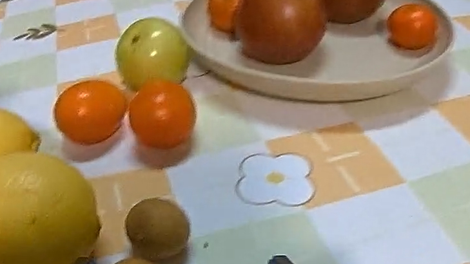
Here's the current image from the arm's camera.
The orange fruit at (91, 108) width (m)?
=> 0.041 m
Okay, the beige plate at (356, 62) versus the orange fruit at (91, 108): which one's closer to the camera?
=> The orange fruit
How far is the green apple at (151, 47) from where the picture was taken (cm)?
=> 28.1 cm
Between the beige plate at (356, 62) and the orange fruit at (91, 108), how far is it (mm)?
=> 176 mm
